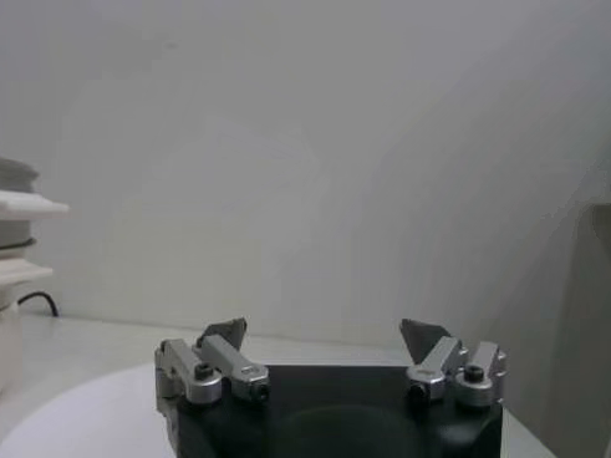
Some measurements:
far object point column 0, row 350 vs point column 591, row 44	Point column 591, row 44.
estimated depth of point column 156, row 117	662 mm.
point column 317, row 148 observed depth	663 mm.
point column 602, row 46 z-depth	656 mm.
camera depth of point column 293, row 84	657 mm.
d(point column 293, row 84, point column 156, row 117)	229 mm.
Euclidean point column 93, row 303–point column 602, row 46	934 mm.
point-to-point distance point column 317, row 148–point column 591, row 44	475 mm.
